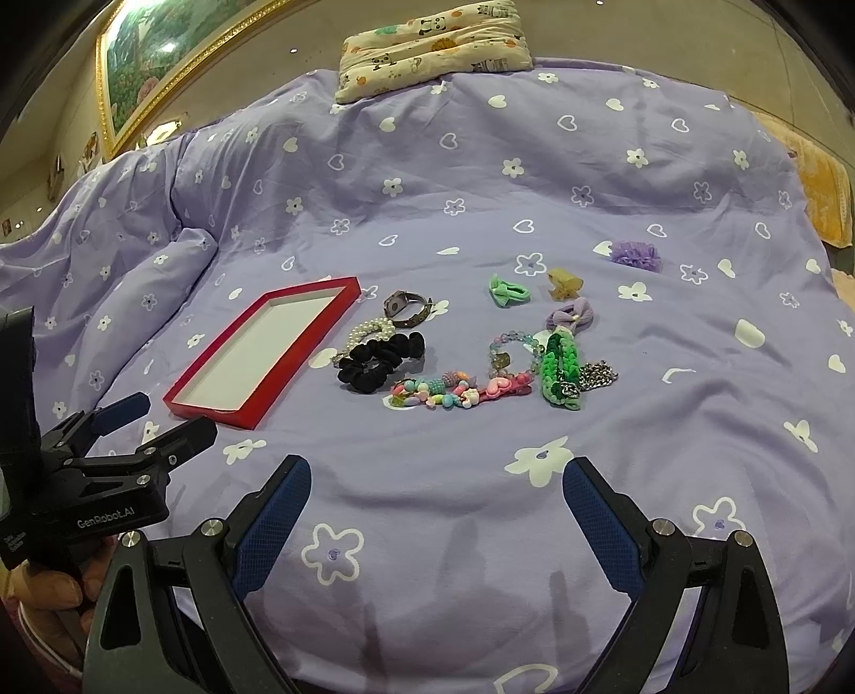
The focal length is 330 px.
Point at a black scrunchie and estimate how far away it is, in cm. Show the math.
Pixel: (390, 353)
Edge pixels: (345, 383), (414, 332)
Size in the image = sqrt((414 - 345)**2 + (383 - 332)**2) = 86 px
Real size ~ 8.5 cm
Depth = focal length * real size / size in the image = 330 * 8.5 / 86 = 32.6 cm
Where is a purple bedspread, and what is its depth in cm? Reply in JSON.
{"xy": [434, 565], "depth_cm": 16.0}
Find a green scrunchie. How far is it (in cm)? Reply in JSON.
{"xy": [506, 292], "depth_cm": 36.1}
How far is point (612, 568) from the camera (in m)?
0.07
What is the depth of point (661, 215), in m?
0.44
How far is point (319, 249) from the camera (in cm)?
62.9
